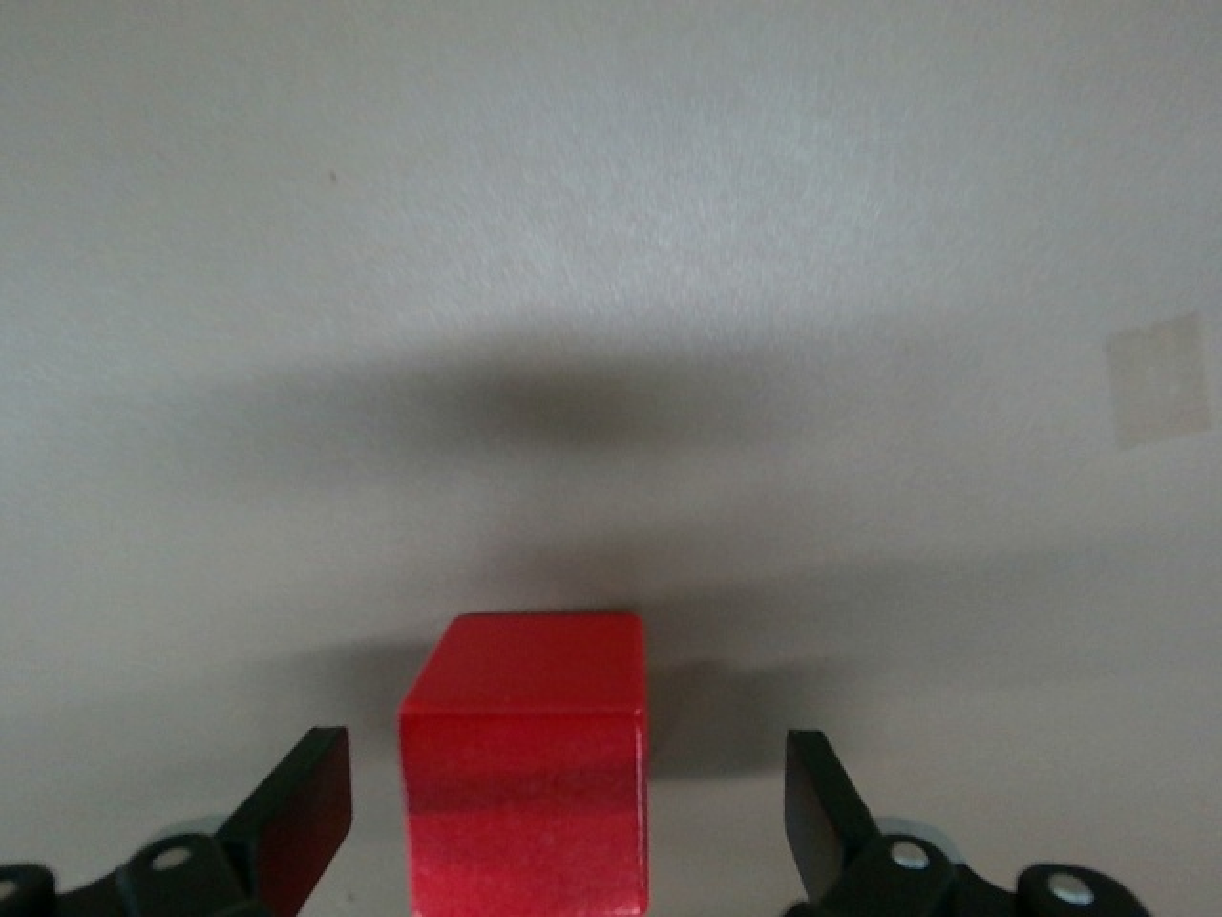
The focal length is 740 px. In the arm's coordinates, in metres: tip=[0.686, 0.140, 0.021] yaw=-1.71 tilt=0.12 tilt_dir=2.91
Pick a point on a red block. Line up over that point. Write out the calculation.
Red block: pixel (526, 774)
Where the gripper would land: (570, 746)
Offset right in the image: about -0.006 m
Offset up in the image: about 0.008 m, after correcting for the viewing angle (in raw pixels, the point is below the landing spot)
Image right, in the arm's axes = (cos(yaw), sin(yaw)) = (cos(-1.71), sin(-1.71)) = (-0.139, -0.990)
Image up, in the arm's axes = (-sin(yaw), cos(yaw)) = (0.990, -0.139)
Move = offset right * image right + offset up * image up = -0.006 * (-0.139, -0.990) + 0.008 * (0.990, -0.139) = (0.009, 0.005) m
New position = tip + move = (0.686, 0.140) + (0.009, 0.005) = (0.695, 0.145) m
Length of the move = sqrt(0.009^2 + 0.005^2) = 0.010 m
Already lined up (within 0.02 m)? 0.010 < 0.02, so yes
